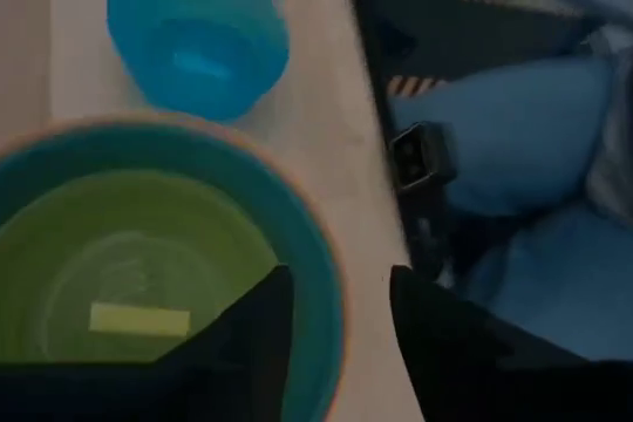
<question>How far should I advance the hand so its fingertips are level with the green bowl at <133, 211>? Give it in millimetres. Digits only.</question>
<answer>73</answer>
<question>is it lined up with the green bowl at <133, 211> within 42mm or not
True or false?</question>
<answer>False</answer>
